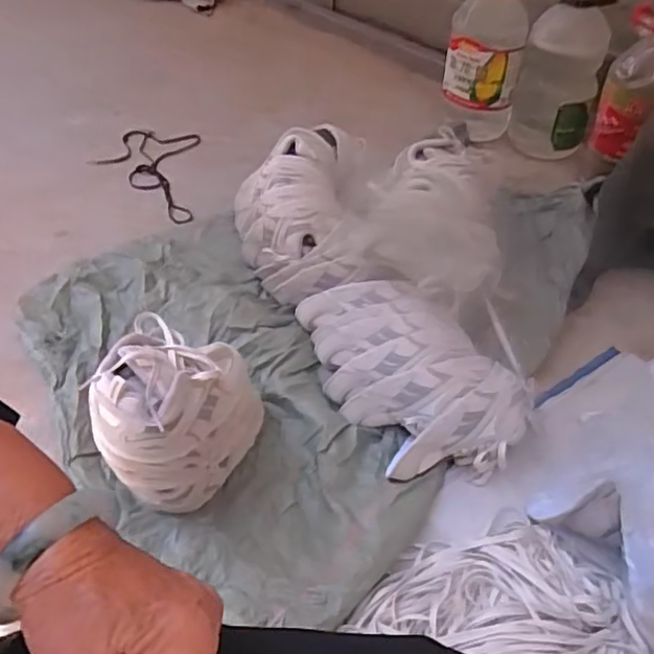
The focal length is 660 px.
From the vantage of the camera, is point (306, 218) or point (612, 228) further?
point (612, 228)

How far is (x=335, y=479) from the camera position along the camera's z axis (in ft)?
2.793

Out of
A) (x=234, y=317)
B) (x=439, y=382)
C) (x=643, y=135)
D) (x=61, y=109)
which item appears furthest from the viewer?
(x=61, y=109)

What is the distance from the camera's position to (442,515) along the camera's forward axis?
0.834 metres

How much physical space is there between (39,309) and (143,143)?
603mm

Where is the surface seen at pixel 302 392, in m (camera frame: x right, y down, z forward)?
(-0.035, 0.094, 0.942)

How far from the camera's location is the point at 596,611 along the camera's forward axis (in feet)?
2.210

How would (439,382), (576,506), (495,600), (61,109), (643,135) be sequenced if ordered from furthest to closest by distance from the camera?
(61,109) > (643,135) > (439,382) > (576,506) > (495,600)

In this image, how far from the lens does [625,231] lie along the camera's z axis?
1.166 meters

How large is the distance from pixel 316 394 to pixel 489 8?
93.2cm

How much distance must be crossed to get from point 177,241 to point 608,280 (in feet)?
2.531

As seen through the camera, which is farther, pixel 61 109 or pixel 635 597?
pixel 61 109

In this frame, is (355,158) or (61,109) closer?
(355,158)

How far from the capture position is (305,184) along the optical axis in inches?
41.98

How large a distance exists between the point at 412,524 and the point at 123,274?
0.609 metres

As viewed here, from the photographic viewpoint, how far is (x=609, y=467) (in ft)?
2.292

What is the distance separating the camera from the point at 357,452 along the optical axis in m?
0.892

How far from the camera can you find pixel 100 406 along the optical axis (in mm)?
705

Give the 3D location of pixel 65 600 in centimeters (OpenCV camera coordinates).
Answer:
(-9.8, 10.2, 24.4)

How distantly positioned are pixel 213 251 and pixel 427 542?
639 mm

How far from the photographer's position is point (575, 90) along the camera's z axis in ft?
4.503

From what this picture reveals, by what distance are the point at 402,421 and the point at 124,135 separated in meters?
1.003

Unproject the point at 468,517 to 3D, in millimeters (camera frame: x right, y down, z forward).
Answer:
(179, 241, 824)
